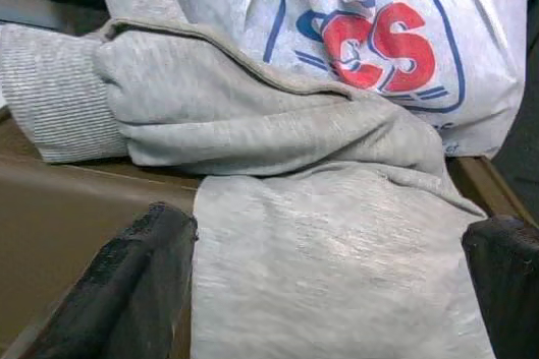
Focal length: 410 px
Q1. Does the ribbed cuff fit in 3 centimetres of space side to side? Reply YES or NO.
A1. NO.

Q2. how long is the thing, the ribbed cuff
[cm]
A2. 6.9

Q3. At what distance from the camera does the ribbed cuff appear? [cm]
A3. 20.3

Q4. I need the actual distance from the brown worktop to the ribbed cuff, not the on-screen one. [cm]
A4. 7.1

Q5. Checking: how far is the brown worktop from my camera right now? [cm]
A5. 22.8

